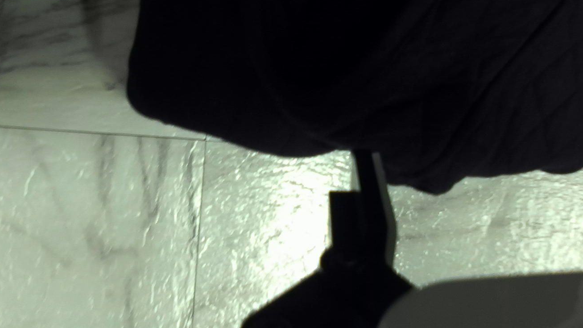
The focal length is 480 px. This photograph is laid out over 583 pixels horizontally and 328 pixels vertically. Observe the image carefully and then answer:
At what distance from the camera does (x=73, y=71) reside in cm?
21.6

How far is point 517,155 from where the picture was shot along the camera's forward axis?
211 millimetres

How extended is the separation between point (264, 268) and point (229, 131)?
104 millimetres

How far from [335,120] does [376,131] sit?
0.016 m

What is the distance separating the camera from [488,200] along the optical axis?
0.323m

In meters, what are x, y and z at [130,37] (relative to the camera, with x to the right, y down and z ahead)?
(-0.073, -0.057, 0.223)

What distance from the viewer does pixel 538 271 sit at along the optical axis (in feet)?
1.150

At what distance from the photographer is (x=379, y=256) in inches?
4.05

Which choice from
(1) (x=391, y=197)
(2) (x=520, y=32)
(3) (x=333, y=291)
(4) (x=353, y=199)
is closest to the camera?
(3) (x=333, y=291)

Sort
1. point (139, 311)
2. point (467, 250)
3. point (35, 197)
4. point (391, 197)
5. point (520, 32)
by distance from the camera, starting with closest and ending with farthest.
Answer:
point (520, 32)
point (35, 197)
point (139, 311)
point (391, 197)
point (467, 250)

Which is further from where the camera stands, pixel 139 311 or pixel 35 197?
pixel 139 311

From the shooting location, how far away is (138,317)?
0.243 m

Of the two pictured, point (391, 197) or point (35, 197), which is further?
point (391, 197)

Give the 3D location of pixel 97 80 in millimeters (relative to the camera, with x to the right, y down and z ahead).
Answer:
(-87, -37, 220)

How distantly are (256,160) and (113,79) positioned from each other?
79 mm

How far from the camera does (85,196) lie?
0.739 ft

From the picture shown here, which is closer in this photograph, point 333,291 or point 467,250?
point 333,291

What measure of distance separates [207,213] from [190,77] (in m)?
0.088

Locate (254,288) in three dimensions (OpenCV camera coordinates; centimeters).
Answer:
(-2.0, 6.9, 26.5)

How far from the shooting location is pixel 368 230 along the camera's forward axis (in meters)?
0.107

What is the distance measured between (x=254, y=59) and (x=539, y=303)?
118mm

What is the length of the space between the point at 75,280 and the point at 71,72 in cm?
9.6

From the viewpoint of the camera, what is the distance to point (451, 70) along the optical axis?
0.170 m
